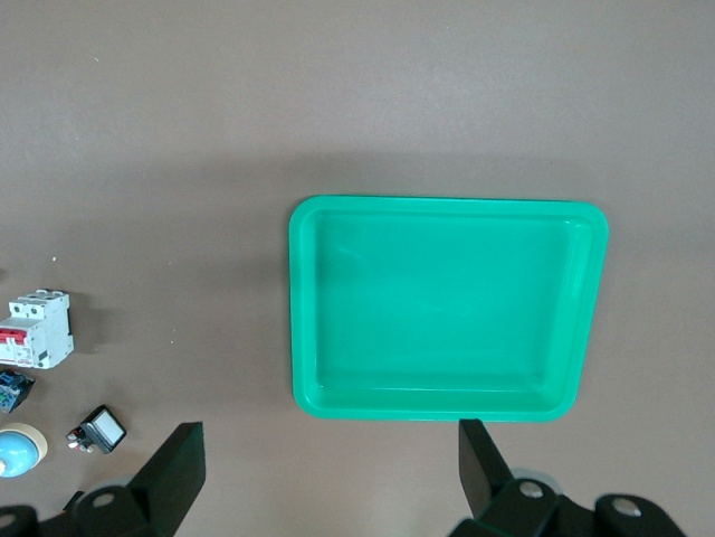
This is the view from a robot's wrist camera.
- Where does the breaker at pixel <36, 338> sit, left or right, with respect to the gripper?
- I'm going with left.
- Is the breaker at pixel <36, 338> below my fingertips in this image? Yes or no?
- No.
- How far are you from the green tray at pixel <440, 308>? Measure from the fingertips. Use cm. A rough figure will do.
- Looks like 35 cm.
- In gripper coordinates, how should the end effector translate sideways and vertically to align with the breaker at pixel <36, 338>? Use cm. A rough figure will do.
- Go 33 cm to the left and 4 cm down.
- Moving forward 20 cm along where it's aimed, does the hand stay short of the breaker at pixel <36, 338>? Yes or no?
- Yes.
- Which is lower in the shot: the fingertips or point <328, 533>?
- Point <328, 533> is lower in the shot.
